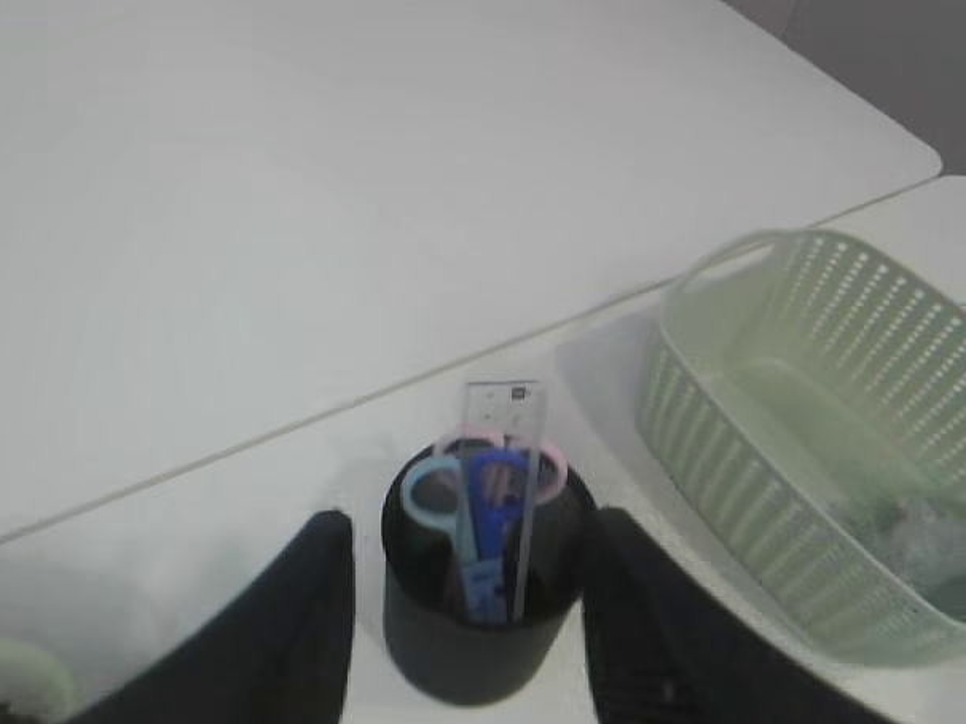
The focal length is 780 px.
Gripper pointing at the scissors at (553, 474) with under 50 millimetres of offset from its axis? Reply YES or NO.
NO
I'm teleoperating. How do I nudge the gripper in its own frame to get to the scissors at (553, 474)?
right: 33 millimetres, down: 75 millimetres and forward: 159 millimetres
